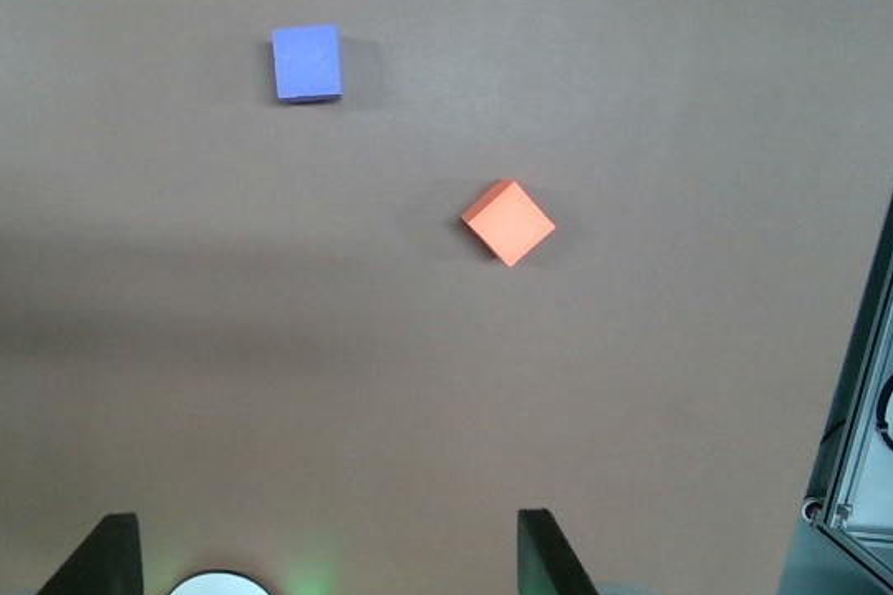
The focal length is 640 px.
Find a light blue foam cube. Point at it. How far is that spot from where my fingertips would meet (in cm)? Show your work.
Where the fingertips would meet: at (331, 519), depth ≈ 16.4 cm
Light blue foam cube: at (305, 50), depth ≈ 57.8 cm
Ahead = object depth - fingertip depth = 57.8 - 16.4 = 41.4 cm
Right of the fingertips ≈ -5.0 cm
Down from the fingertips ≈ -27.2 cm
Distance = √(ahead² + right² + down²) = √(41.4² + (-5.0)² + (-27.2)²) = 49.8 cm
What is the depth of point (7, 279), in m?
0.68
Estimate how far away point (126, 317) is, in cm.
69.3
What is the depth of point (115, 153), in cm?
65.5
